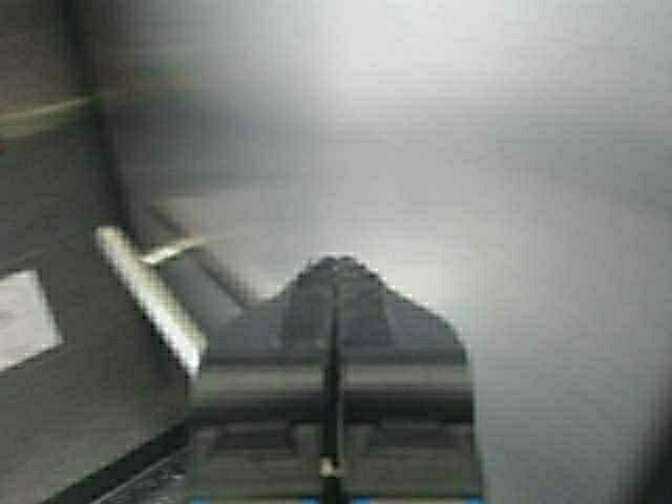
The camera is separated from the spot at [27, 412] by 38.3 inches.
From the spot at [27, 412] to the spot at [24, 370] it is 3.5 inches.
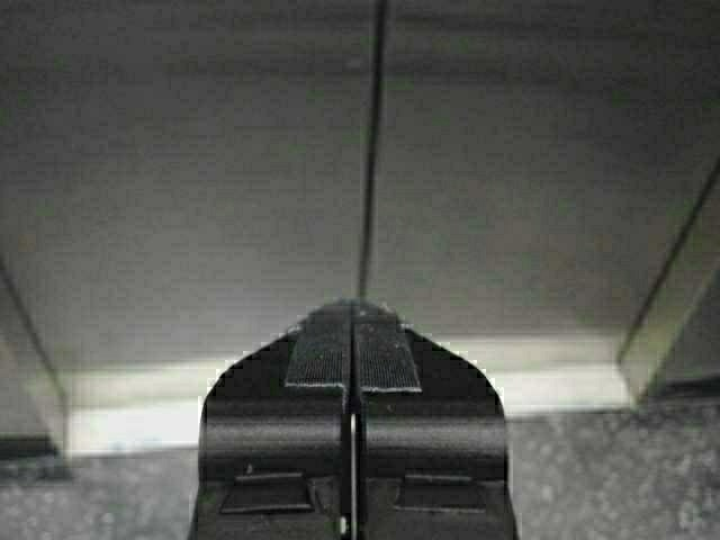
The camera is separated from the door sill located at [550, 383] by 51.4 inches.
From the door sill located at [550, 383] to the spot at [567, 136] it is 22.5 inches.
